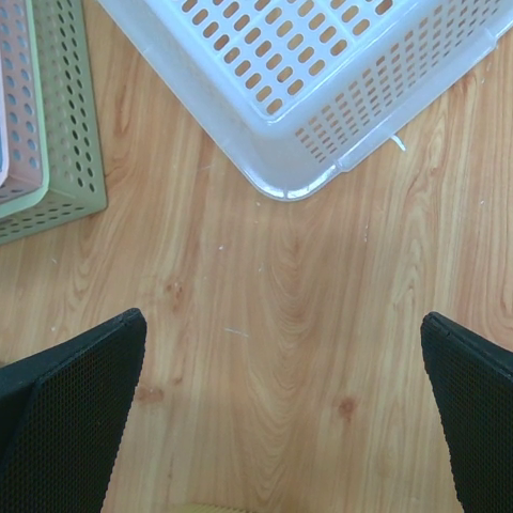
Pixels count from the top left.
The approach-axis offset between the TCP and the basket at (70, 198) is 19.6 centimetres.
The side of the gripper that the basket at (70, 198) is on is the left.
